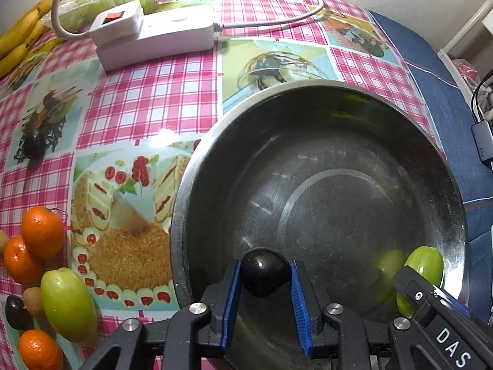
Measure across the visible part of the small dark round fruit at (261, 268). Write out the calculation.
Real span ≈ 2.5 cm
Endpoints: (248, 251), (277, 289)
Span in the image = √((277 − 248)² + (289 − 251)²) = 48 px
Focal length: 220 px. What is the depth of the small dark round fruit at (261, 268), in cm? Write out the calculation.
Depth = focal length × real span ÷ span in the image = 220 × 2.5 ÷ 48 = 11.5 cm
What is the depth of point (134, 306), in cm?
11.5
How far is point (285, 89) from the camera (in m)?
0.13
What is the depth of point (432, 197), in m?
0.16
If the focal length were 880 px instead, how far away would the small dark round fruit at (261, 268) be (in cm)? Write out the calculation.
Depth = focal length × real span ÷ span in the image = 880 × 2.5 ÷ 48 = 45.8 cm
